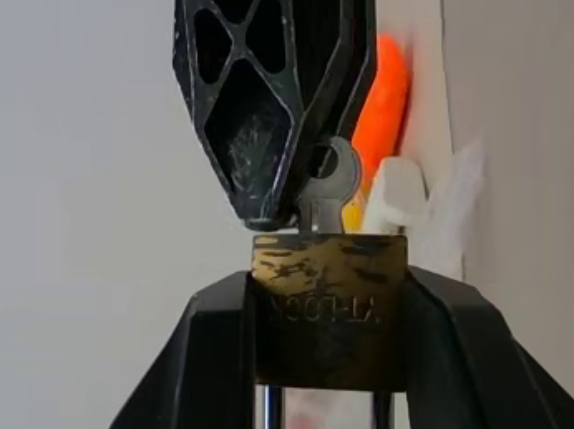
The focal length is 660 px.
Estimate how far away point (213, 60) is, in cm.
9.9
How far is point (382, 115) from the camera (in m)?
0.46
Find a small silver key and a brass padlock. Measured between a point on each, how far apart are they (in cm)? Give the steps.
Small silver key: pixel (325, 197), depth ≈ 9.7 cm
Brass padlock: pixel (329, 289), depth ≈ 9.3 cm
Offset across the image ≈ 1.3 cm
Depth offset = 9.7 − 9.3 = 0.4 cm
Straight-line distance = √(offset across the image² + depth offset²) = √(1.3² + 0.4²) = 1.4 cm
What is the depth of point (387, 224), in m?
0.43
